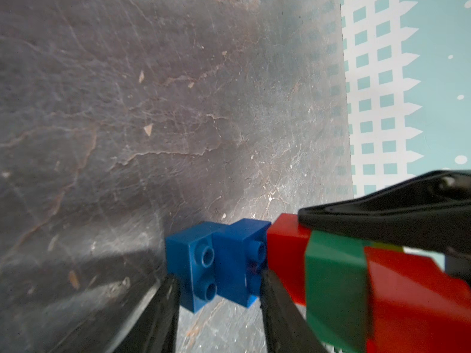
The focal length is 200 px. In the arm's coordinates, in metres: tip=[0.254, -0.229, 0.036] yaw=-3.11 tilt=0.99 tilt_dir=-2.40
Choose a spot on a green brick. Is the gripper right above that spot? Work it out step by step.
Green brick: at (336, 266)
Where the gripper would land: (204, 279)
Error right in the image ≈ 0.011 m
Error up in the image ≈ 0.015 m
Image right, in the arm's axes = (cos(yaw), sin(yaw)) = (cos(-3.11), sin(-3.11)) = (-1.000, -0.032)
Image up, in the arm's axes = (-sin(yaw), cos(yaw)) = (0.032, -1.000)
Move = error right * image right + error up * image up = 0.011 * (-1.000, -0.032) + 0.015 * (0.032, -1.000) = (-0.011, -0.015) m
New position = tip + move = (0.254, -0.229) + (-0.011, -0.015) = (0.243, -0.244) m
Distance to move = sqrt((-0.011)^2 + (-0.015)^2) = 0.019 m
Lined up (within 0.02 m)? 0.019 < 0.02, so yes
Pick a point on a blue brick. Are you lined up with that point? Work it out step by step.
Blue brick: at (240, 241)
Where the gripper would land: (204, 279)
Error right in the image ≈ 0.008 m
Error up in the image ≈ 0.018 m
Image right, in the arm's axes = (cos(yaw), sin(yaw)) = (cos(-3.11), sin(-3.11)) = (-1.000, -0.032)
Image up, in the arm's axes = (-sin(yaw), cos(yaw)) = (0.032, -1.000)
Move = error right * image right + error up * image up = 0.008 * (-1.000, -0.032) + 0.018 * (0.032, -1.000) = (-0.007, -0.018) m
New position = tip + move = (0.254, -0.229) + (-0.007, -0.018) = (0.247, -0.247) m
Distance to move = sqrt((-0.007)^2 + (-0.018)^2) = 0.019 m
Lined up (within 0.02 m)? 0.019 < 0.02, so yes
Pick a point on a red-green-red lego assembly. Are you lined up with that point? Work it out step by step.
Red-green-red lego assembly: at (426, 318)
Where the gripper would land: (204, 279)
Error right in the image ≈ 0.008 m
Error up in the image ≈ 0.007 m (measured parallel to the ground, though from here the point appears below the landing spot)
Image right, in the arm's axes = (cos(yaw), sin(yaw)) = (cos(-3.11), sin(-3.11)) = (-1.000, -0.032)
Image up, in the arm's axes = (-sin(yaw), cos(yaw)) = (0.032, -1.000)
Move = error right * image right + error up * image up = 0.008 * (-1.000, -0.032) + 0.007 * (0.032, -1.000) = (-0.008, -0.007) m
New position = tip + move = (0.254, -0.229) + (-0.008, -0.007) = (0.246, -0.236) m
Distance to move = sqrt((-0.008)^2 + (-0.007)^2) = 0.011 m
Lined up (within 0.02 m)? 0.011 < 0.02, so yes
